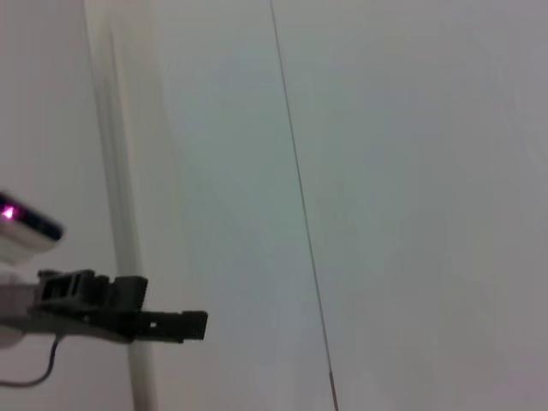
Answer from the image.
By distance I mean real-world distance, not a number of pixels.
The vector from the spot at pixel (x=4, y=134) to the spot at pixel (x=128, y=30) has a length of 41.5 centimeters.
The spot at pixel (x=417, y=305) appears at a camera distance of 45.3 centimeters.
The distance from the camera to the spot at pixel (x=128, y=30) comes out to 115.2 centimeters.
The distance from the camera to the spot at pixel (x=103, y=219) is 137.5 centimeters.
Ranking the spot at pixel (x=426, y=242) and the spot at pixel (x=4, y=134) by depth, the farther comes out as the spot at pixel (x=4, y=134).
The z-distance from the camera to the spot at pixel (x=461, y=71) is 39.2 centimeters.
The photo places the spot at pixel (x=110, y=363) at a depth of 134.6 centimeters.
